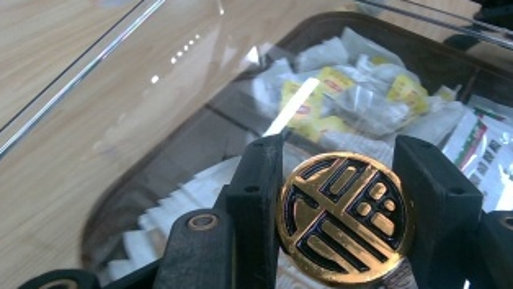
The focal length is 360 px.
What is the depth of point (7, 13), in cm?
35.3
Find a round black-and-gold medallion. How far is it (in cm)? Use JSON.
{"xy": [345, 226], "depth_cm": 9.1}
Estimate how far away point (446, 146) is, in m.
0.21
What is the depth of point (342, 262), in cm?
8.7
